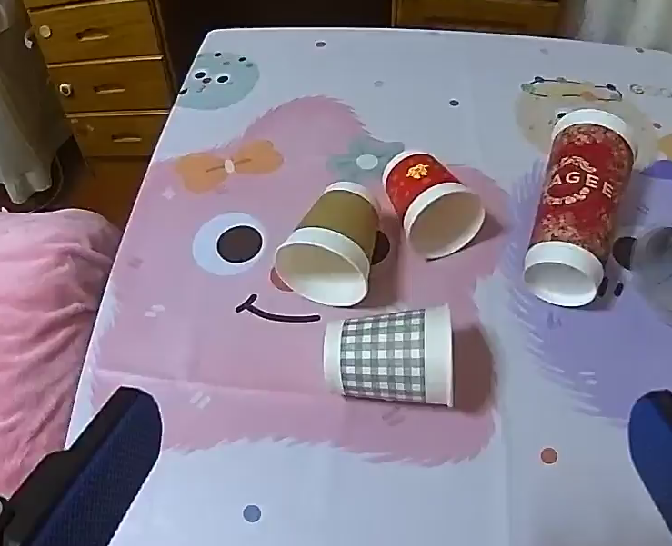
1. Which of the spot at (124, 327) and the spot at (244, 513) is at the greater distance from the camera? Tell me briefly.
The spot at (124, 327).
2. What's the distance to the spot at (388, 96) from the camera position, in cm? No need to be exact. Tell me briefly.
Depth: 70 cm.
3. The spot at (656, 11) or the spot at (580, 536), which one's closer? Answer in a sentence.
The spot at (580, 536) is the nearer one.
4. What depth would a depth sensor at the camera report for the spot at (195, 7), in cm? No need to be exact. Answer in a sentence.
The spot at (195, 7) sits about 124 cm away.
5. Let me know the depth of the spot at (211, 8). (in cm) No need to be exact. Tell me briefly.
Roughly 124 cm from the viewpoint.
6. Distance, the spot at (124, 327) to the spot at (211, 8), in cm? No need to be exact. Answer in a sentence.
It comes to 100 cm.
